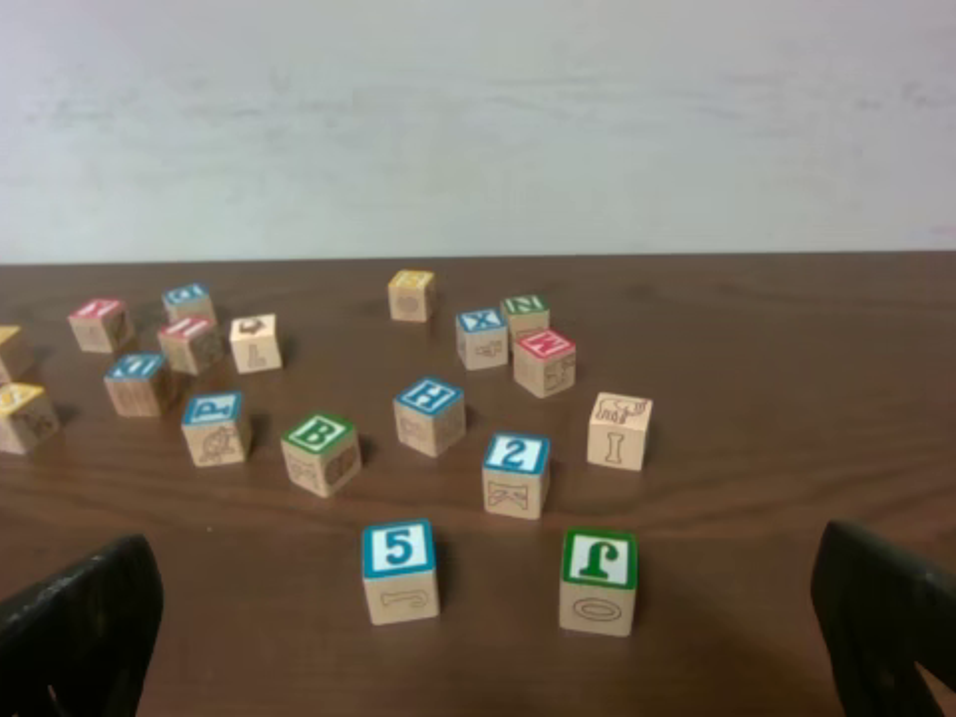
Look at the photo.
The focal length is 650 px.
In the left-right direction, how far is the cube at 429,409 from the fingers in centimetres? Reply in plain English.
The TCP must translate sideways to align with the cube at 429,409, by 2.6 centimeters left.
Should the hand be moved left or right to match up with the blue-lettered block at 216,421? Reply in plain English.
From the hand's current position, the blue-lettered block at 216,421 is to the left.
Find the depth of the blue-lettered block at 216,421. I need it in centimetres. Reply in plain English.
The blue-lettered block at 216,421 is at a depth of 35.9 centimeters.
Still short of the cube at 429,409 after the jaws advance 32 centimeters straight ahead?
Nope.
